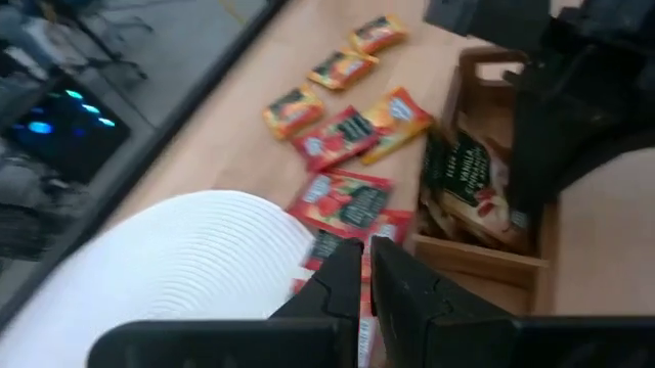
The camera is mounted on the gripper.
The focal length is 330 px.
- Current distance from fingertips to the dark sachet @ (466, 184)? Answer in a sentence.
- Distance from the claw tips to the dark sachet @ (466, 184) is estimated at 10.9 centimeters.
